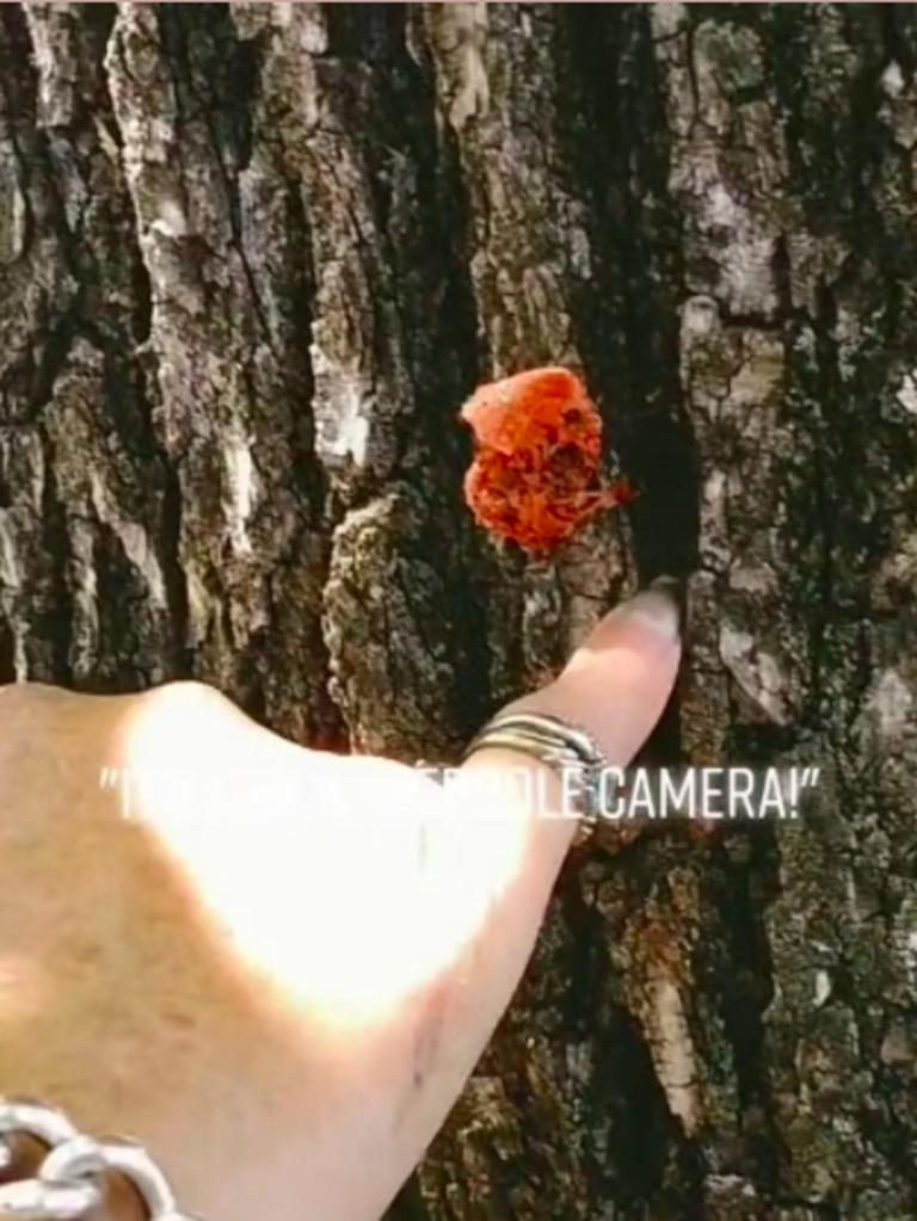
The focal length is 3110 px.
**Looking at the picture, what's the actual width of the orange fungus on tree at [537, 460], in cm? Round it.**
2 cm

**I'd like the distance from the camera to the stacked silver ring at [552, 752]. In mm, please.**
465 mm

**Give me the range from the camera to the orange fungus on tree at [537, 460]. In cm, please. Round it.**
51 cm

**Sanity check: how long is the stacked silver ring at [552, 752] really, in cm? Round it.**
2 cm

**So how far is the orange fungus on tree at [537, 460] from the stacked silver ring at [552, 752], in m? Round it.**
0.06 m

